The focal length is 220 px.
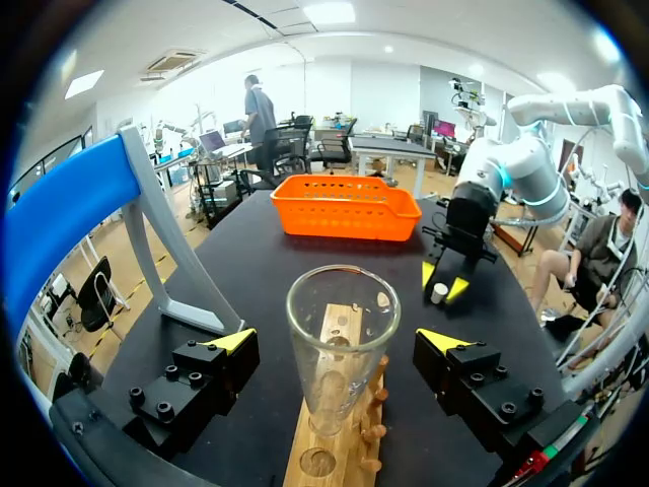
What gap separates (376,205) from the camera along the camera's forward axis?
1.216ft

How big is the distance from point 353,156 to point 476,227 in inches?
91.15

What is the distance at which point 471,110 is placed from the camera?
4.884ft

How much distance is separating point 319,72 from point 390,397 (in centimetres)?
548.1

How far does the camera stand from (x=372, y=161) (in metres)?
3.52

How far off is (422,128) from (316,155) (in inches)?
117.88

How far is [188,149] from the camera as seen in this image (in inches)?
88.53

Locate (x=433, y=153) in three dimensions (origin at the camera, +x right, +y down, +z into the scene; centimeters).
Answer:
(81.7, -83.3, 151.5)

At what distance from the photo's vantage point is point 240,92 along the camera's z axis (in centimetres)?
397.0

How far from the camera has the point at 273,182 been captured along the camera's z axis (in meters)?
1.43

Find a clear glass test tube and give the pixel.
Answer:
(339, 335)

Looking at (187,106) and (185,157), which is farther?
(187,106)

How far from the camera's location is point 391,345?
246mm

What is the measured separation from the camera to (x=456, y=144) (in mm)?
3679

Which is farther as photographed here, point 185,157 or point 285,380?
point 185,157

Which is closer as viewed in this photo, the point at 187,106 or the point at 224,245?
the point at 224,245

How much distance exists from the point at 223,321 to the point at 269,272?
13.9 centimetres

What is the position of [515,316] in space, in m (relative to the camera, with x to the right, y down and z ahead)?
(0.306, 0.105, 0.258)
